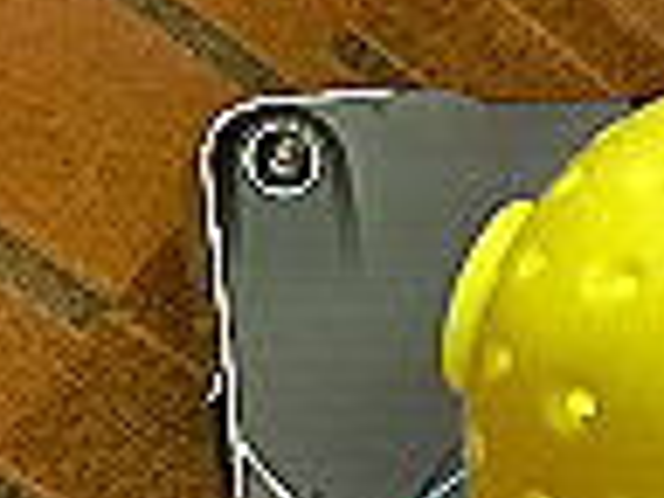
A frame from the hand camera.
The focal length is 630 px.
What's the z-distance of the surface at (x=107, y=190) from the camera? 73.4 cm
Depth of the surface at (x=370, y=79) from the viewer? 80.6 cm
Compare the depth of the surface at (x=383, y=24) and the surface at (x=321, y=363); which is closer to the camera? The surface at (x=321, y=363)
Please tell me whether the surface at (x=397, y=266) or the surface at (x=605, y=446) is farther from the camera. The surface at (x=397, y=266)
